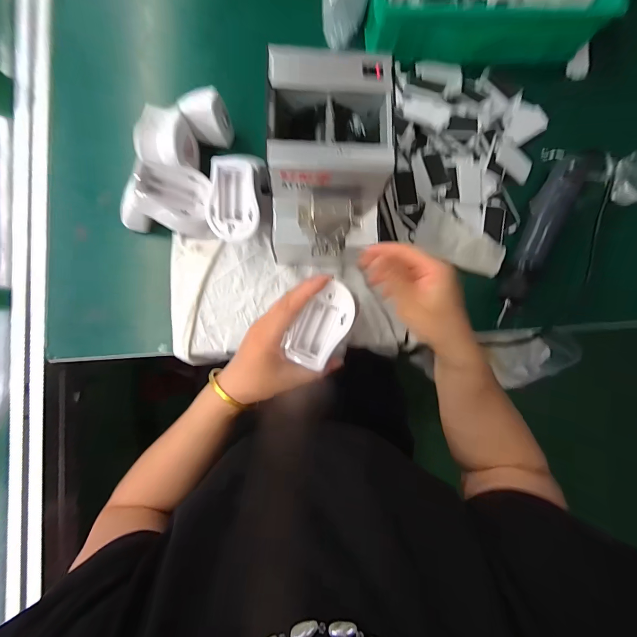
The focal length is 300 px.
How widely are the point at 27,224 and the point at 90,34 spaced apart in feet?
2.042

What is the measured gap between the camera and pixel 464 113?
0.429 meters

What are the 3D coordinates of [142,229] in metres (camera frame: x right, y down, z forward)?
(-0.233, -0.117, 0.400)

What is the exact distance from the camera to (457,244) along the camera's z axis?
0.425 meters

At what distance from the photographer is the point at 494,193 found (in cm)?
43.7

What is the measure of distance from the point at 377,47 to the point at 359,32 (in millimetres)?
50

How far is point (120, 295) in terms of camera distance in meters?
0.959

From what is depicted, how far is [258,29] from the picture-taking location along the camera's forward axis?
0.518 m

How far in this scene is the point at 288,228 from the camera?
404mm

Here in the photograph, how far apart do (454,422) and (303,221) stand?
11.81 inches

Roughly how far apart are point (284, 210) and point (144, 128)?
194 millimetres

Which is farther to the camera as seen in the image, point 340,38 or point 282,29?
point 282,29

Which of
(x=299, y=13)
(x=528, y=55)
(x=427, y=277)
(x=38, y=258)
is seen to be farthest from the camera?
(x=38, y=258)

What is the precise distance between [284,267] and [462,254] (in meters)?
0.250

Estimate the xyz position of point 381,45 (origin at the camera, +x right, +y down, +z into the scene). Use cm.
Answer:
(8.9, -38.4, 42.4)

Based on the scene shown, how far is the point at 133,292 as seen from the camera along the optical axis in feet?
3.321

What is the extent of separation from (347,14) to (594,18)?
13.20 inches

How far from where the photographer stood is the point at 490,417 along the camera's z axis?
1.094 feet

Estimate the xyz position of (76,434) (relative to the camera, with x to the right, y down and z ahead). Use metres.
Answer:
(-0.353, 0.169, 0.441)

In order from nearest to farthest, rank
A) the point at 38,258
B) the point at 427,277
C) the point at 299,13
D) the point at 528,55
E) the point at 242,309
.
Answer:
1. the point at 427,277
2. the point at 242,309
3. the point at 528,55
4. the point at 299,13
5. the point at 38,258

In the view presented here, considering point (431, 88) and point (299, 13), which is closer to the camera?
point (431, 88)

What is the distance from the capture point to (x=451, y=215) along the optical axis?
428 millimetres

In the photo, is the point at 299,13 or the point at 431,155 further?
the point at 299,13
